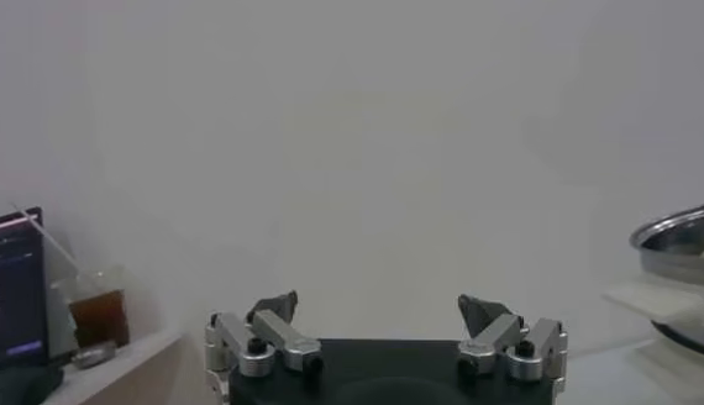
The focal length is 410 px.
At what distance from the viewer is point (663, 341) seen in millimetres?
333

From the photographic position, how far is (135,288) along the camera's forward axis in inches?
27.18

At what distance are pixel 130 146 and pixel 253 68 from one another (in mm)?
242

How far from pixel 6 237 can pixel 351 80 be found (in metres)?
0.599

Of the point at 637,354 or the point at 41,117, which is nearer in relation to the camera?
the point at 637,354

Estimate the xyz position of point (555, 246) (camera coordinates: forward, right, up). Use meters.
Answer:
(0.618, 0.315, -0.068)

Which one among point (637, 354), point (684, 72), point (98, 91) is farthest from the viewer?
point (98, 91)

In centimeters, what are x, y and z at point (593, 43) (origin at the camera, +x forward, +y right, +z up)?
(59.7, 36.5, 23.9)

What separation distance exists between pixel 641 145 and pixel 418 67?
0.358 m

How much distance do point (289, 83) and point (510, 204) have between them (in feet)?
1.293

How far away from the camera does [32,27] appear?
0.673m

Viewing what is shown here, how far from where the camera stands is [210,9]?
64.7cm

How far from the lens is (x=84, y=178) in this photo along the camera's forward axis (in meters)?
0.685

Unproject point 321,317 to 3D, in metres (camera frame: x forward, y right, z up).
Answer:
(0.663, -0.049, -0.188)

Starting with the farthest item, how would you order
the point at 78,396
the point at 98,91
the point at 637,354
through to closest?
the point at 98,91 > the point at 78,396 > the point at 637,354

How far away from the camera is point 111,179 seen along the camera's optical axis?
0.681m

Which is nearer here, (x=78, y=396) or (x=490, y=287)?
(x=78, y=396)

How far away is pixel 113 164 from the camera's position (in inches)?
26.74

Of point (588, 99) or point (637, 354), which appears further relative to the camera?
point (588, 99)

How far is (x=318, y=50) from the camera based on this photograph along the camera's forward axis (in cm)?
63.6

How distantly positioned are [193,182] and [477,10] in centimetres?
52.3

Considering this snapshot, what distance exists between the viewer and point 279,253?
0.663 m

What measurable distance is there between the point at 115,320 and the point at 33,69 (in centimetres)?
43.2
